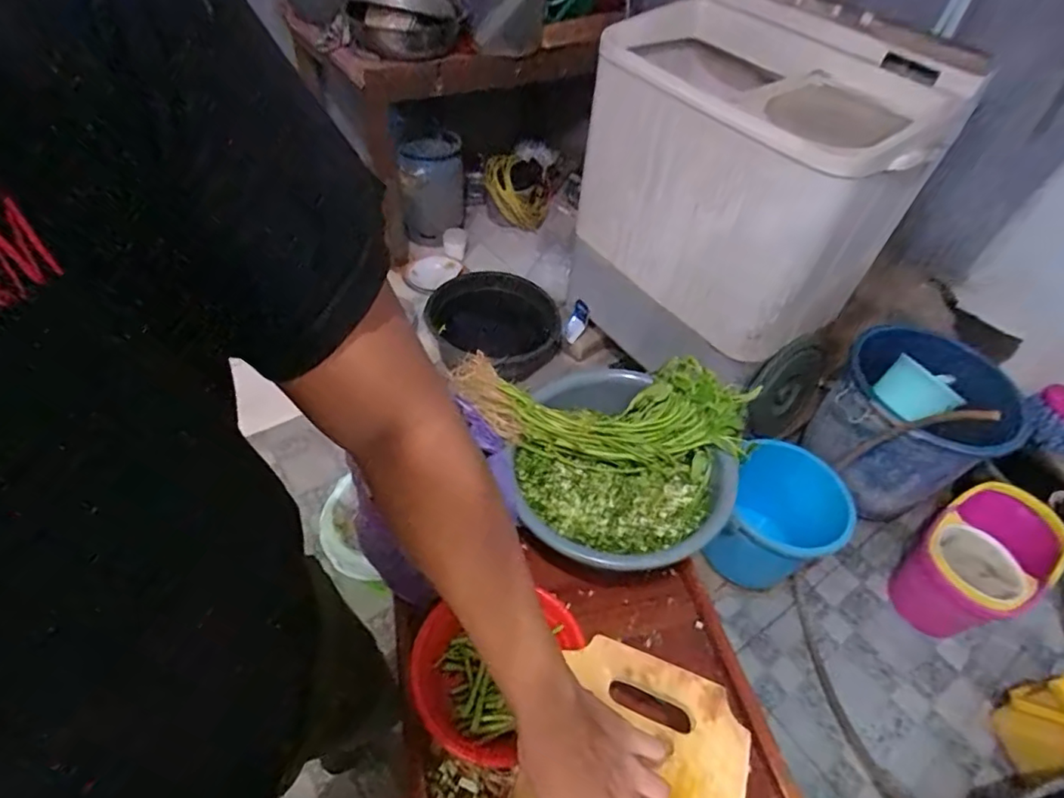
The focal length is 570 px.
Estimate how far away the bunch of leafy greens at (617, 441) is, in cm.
81.6
